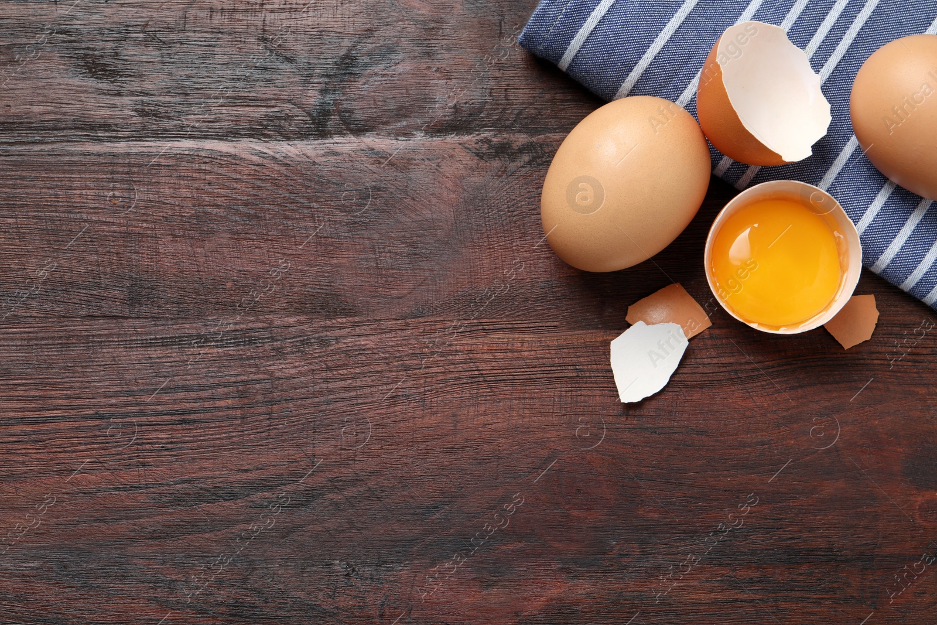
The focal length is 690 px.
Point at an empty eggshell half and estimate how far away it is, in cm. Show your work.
Location: (760, 96)
Endpoints: (730, 27), (788, 162)
Apparent size = √((788 − 730)² + (162 − 27)²) = 147 px
Physical size ≈ 4.1 cm
Depth = focal length × physical size / apparent size = 690 × 4.1 / 147 = 19.2 cm
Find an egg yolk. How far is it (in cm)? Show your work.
Location: (775, 262)
Endpoints: (713, 243), (838, 284)
Apparent size = √((838 − 713)² + (284 − 243)²) = 132 px
Physical size ≈ 3.9 cm
Depth = focal length × physical size / apparent size = 690 × 3.9 / 132 = 20.4 cm
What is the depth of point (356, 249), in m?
0.21
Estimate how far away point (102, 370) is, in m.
0.22
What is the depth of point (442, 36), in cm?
21.4
